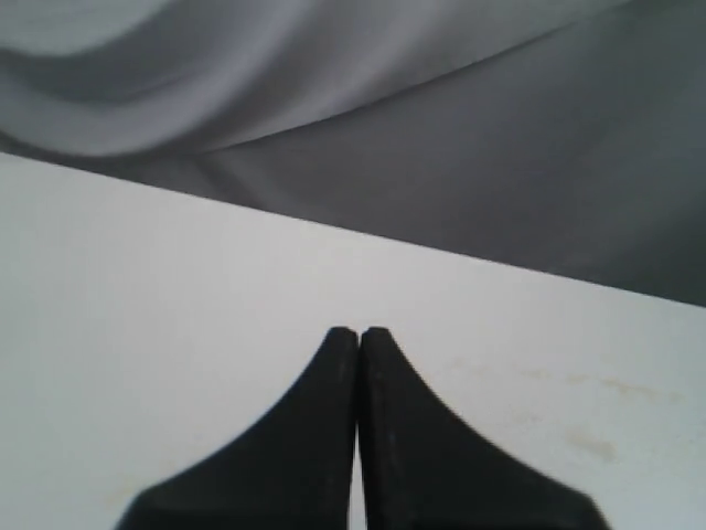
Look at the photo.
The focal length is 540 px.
Operator: Which is further into the scene, the point at x=250, y=107 or the point at x=161, y=160?
Robot: the point at x=161, y=160
Operator: Which is further into the scene, the point at x=502, y=271 or the point at x=132, y=119?
Robot: the point at x=132, y=119
Operator: Which is further into the scene, the point at x=574, y=125 or the point at x=213, y=142?
Robot: the point at x=213, y=142
Operator: Checking: how far is the point at x=501, y=23 from my camera right now?
Robot: around 1.0 m
Operator: How far apart, point to point, are the point at x=574, y=125 and the point at x=250, y=107?
Robot: around 0.7 m
Operator: How far from the point at x=501, y=23 is the point at x=502, y=271?
Robot: around 0.5 m
